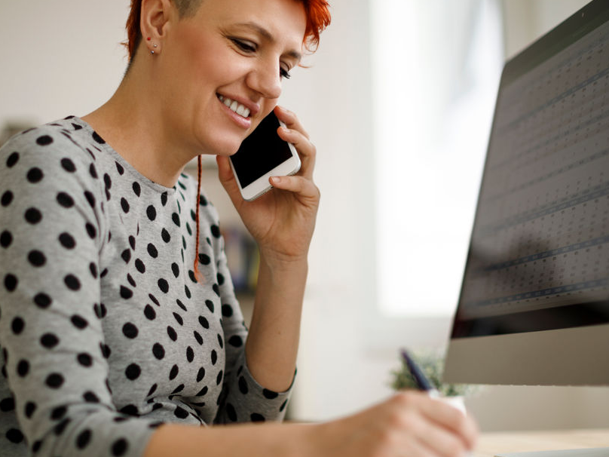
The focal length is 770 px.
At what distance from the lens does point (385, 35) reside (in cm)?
332

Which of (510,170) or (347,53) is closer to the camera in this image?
(510,170)

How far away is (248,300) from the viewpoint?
120 inches

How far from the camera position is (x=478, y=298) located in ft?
3.42

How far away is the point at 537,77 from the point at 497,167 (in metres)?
0.14

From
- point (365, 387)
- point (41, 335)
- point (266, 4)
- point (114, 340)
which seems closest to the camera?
point (41, 335)

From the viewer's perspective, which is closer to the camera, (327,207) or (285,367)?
(285,367)

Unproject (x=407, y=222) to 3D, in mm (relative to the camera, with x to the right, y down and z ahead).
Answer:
(435, -24, 3239)

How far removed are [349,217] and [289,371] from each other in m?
1.98

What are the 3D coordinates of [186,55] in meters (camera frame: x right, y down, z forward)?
(-0.17, -0.24, 1.09)

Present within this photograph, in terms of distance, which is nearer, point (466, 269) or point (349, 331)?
point (466, 269)

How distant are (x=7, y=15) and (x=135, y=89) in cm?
239

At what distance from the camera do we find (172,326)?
99 centimetres

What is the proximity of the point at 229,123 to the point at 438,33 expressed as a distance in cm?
244

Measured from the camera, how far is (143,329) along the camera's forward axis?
0.94 meters

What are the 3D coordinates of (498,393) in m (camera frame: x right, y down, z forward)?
(0.80, 0.68, 3.14)

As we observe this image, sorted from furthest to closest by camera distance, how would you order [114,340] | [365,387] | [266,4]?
1. [365,387]
2. [266,4]
3. [114,340]

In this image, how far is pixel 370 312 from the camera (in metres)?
3.17

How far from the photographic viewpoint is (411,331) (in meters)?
3.17

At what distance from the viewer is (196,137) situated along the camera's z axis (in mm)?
1112

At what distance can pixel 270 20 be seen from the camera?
1103 millimetres

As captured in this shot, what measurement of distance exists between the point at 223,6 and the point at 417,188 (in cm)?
227

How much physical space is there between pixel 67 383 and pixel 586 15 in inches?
30.1
